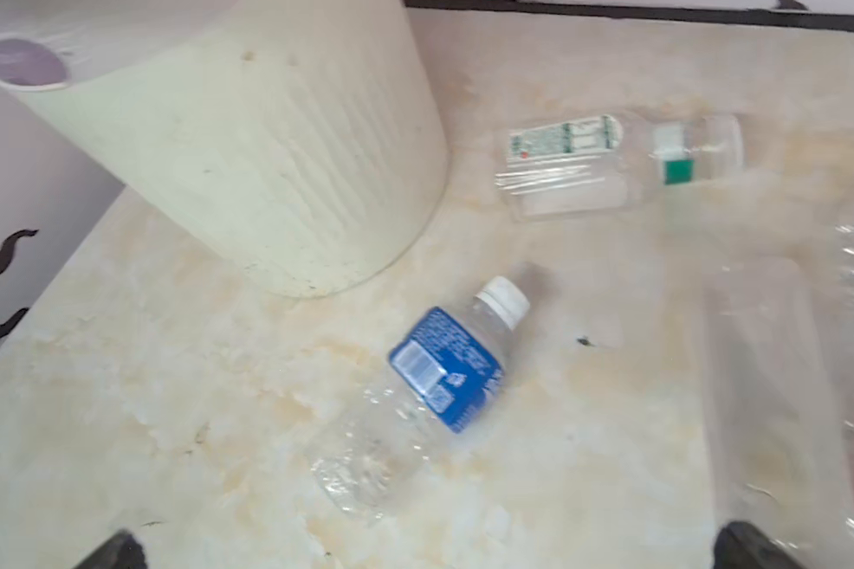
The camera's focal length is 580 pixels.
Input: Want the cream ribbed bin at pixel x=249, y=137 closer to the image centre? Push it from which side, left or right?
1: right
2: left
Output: 2
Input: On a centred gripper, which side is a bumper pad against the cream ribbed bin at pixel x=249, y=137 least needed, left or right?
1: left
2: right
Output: 2
